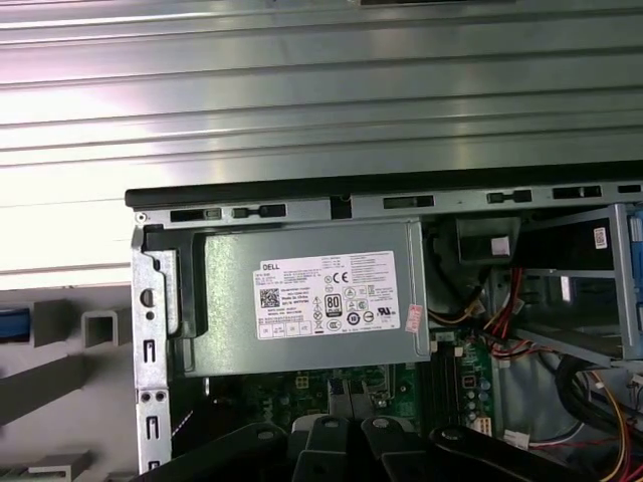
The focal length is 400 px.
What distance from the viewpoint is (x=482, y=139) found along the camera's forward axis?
1.262 ft

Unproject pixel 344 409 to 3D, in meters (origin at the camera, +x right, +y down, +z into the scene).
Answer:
(0.007, 0.054, 0.131)

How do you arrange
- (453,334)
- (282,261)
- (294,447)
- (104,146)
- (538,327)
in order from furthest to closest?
(104,146) > (453,334) > (538,327) > (282,261) > (294,447)

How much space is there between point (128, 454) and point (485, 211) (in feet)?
1.20

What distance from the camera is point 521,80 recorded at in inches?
15.27

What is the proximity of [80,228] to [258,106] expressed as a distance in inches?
8.07

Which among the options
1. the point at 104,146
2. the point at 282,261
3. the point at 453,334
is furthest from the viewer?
the point at 104,146

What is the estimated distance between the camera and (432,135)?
38.4cm

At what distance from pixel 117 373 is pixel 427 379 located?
281 mm

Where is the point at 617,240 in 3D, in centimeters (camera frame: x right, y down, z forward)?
(16.1, -0.3, 21.3)

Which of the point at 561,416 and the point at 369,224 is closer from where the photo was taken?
the point at 369,224

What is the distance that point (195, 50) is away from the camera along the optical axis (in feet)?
1.26

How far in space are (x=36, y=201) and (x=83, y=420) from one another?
0.21m

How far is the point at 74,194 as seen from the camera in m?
0.38

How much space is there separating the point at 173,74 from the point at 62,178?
0.14m

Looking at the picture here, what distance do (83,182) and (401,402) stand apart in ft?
1.18

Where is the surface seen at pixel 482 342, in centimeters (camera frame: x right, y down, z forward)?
(14.2, 8.5, 34.9)

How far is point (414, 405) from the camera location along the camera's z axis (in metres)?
0.35

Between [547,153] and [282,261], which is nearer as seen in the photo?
[282,261]

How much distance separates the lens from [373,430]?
10.8 centimetres

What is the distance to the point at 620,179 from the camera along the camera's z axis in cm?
21.2

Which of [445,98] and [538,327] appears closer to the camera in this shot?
[538,327]

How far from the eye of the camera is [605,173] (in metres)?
0.21
